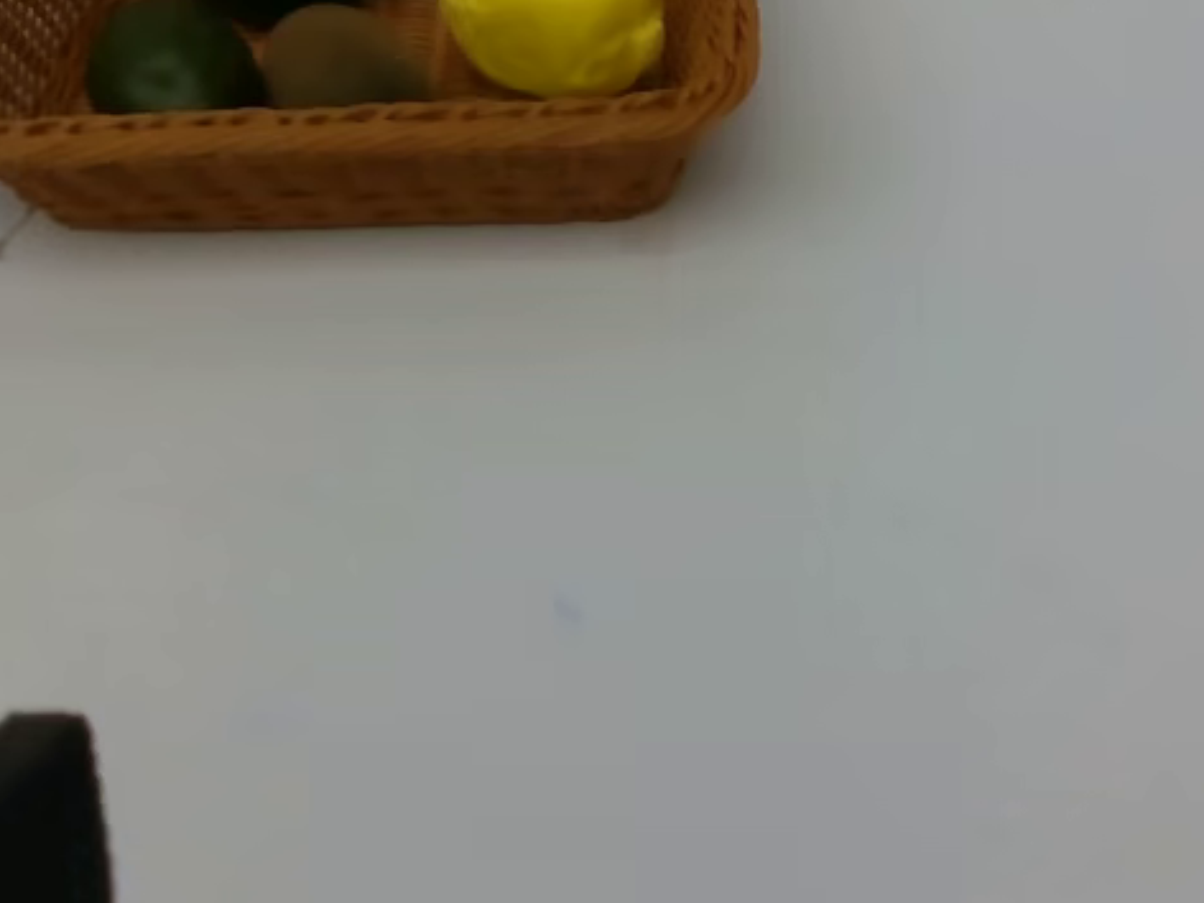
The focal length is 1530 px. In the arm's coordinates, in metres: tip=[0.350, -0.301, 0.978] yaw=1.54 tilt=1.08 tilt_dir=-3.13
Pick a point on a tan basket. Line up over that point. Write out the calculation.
Tan basket: pixel (332, 169)
Going straight down, the gripper lands: below the image
Gap right in the image ~ -0.125 m
Gap up in the image ~ 0.340 m
Image right, in the arm's axes = (cos(yaw), sin(yaw)) = (cos(1.54), sin(1.54)) = (0.031, 1.000)
Image up, in the arm's axes = (-sin(yaw), cos(yaw)) = (-1.000, 0.031)
Move = gap right * image right + gap up * image up = -0.125 * (0.031, 1.000) + 0.340 * (-1.000, 0.031) = (-0.344, -0.114) m
Target = tip + move = (0.350, -0.301) + (-0.344, -0.114) = (0.006, -0.415) m
Distance to move = sqrt((-0.344)**2 + (-0.114)**2) = 0.362 m
Lined up already (within 0.02 m)? 0.362 >= 0.02, so no
